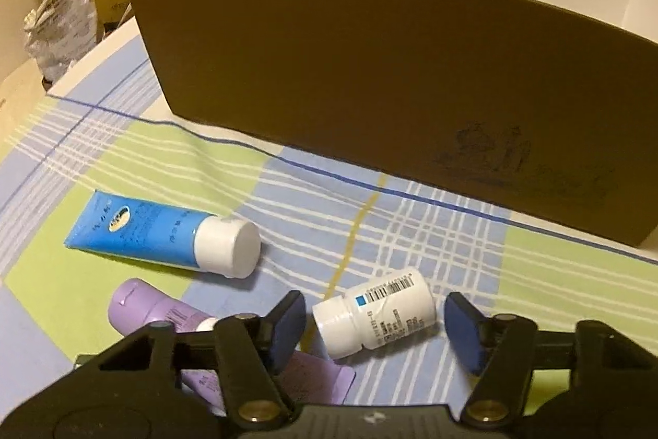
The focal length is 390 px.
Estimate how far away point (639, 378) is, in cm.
5.8
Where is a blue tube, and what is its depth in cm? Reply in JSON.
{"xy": [116, 226], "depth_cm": 18.6}
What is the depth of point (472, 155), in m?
0.188
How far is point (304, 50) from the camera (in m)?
0.177
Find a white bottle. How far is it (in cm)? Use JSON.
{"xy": [386, 308], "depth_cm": 14.6}
